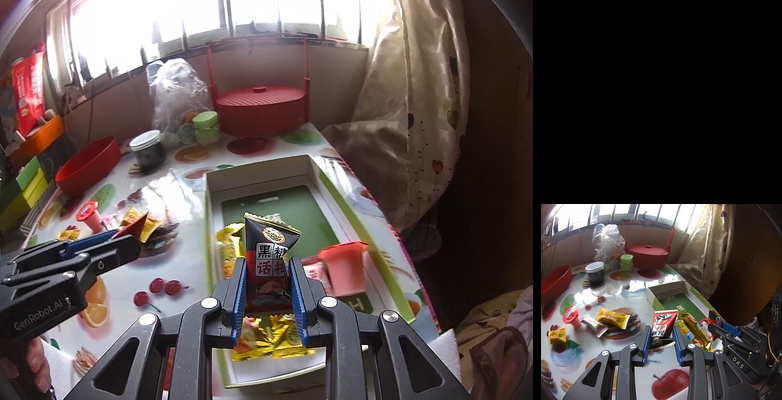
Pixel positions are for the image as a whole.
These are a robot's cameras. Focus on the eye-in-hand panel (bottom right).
Give the 3D distance separating the red snack packet at (663, 324) and the red lidded basket at (646, 255). Report lengths in cm.

Just about 33.8 cm.

Give the 3D distance separating the dark jar at (594, 273) and the pink-white packet at (593, 324). Report lengths in cm.

Just about 18.5 cm.

Give the 3D distance separating the spot at pixel (670, 300) and the green box at (657, 303). Report lengths in cm.

Just about 6.9 cm.

Give the 3D distance separating the spot at pixel (613, 318) and the spot at pixel (692, 288). Report lengths in cm.

Just about 25.4 cm.

Give the 3D distance separating the spot at pixel (662, 276) and the spot at pixel (623, 294). Report lengths in cm.

Just about 18.6 cm.

